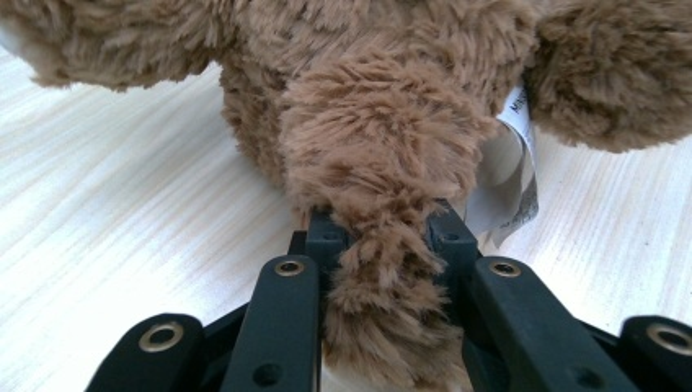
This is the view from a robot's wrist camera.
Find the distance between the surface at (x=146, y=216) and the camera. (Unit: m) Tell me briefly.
Approximately 0.171 m.
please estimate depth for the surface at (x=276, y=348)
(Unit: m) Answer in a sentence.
The surface at (x=276, y=348) sits about 0.053 m away.
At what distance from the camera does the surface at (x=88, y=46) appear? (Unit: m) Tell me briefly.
Roughly 0.112 m.
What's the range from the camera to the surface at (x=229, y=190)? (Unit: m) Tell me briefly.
Somewhere near 0.181 m.
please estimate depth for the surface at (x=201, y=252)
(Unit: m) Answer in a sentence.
The depth is 0.162 m.
